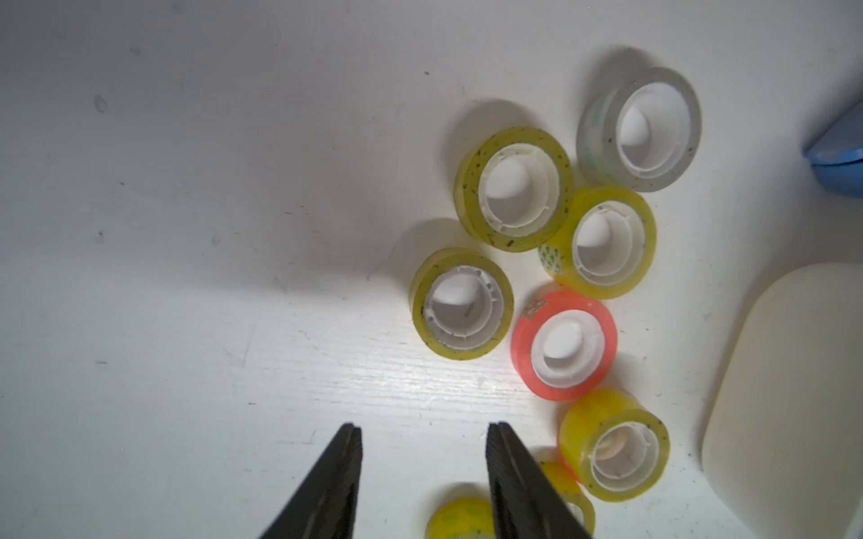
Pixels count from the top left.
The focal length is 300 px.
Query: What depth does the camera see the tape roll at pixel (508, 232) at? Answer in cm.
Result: 13.1
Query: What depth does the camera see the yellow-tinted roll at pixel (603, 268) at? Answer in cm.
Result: 14.8
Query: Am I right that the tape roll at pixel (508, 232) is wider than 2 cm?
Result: yes
